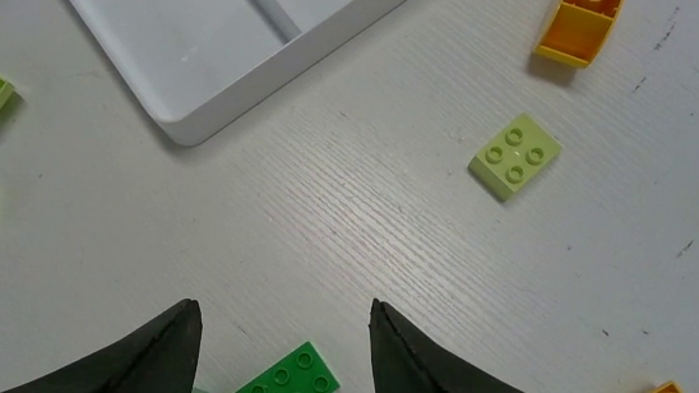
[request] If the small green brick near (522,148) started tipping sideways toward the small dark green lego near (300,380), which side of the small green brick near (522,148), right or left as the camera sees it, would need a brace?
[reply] left
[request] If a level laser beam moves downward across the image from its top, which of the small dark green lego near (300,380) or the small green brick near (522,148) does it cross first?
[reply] the small green brick
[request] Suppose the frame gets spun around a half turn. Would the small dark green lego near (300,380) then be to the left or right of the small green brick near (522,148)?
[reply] right
